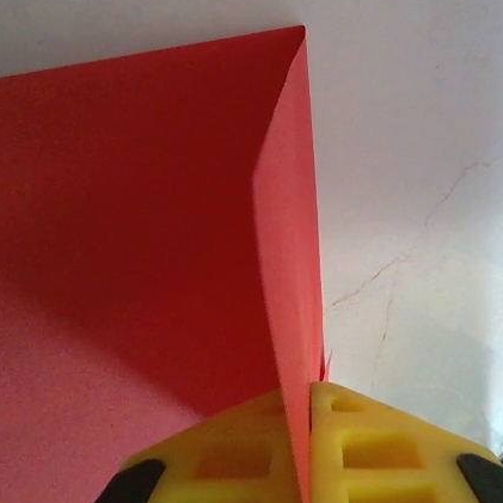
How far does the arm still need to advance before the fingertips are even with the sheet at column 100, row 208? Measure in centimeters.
Approx. 1.5 cm
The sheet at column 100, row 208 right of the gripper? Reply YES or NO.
NO
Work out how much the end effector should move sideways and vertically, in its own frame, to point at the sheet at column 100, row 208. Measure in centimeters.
Left 4.1 cm / up 3.6 cm
